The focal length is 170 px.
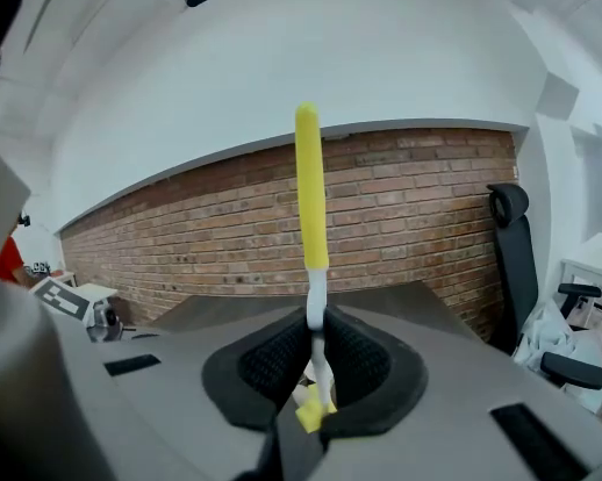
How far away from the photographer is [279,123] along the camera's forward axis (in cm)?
55.7

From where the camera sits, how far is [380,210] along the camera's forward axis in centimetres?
67.6

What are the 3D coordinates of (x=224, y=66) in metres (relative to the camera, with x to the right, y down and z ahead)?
(-0.371, -0.756, 0.545)

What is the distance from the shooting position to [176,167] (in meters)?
0.702

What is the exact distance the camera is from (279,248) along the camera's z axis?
793 mm

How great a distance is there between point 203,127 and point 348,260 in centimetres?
84.5

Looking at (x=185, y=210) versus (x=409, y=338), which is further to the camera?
(x=185, y=210)

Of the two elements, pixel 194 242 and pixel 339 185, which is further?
pixel 194 242

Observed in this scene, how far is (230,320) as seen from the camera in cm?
67.9

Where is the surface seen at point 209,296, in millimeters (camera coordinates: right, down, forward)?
(-496, 311, 911)

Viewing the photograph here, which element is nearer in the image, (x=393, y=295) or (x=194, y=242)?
(x=393, y=295)

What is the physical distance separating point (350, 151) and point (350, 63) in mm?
360

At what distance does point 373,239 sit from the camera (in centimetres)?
70.4

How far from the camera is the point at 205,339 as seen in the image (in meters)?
0.560

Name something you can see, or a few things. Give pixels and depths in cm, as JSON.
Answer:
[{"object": "yellow handle", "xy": [309, 186], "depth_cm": 8.6}]

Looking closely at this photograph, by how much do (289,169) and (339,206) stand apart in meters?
0.268

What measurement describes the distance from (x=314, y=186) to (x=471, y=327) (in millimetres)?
1211

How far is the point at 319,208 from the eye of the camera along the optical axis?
9.1 centimetres
